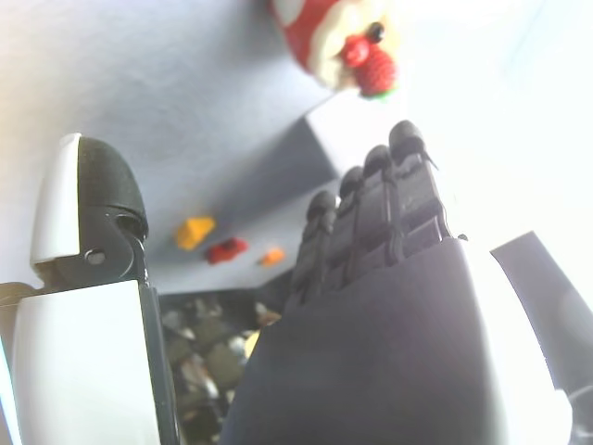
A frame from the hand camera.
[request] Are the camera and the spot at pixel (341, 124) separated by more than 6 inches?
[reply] yes
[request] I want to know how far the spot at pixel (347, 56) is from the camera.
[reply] About 5.8 inches from the camera.
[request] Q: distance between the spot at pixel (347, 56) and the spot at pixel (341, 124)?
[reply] Looks like 4.0 inches.
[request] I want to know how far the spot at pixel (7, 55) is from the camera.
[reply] Depth: 4.7 inches.
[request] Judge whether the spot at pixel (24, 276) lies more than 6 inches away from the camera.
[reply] yes
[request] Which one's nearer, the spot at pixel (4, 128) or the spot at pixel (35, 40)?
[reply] It looks like the spot at pixel (35, 40) is nearer.
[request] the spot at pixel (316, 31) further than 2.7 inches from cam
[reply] yes
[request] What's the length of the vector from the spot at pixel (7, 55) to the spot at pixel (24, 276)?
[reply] About 9.3 inches, straight-line.
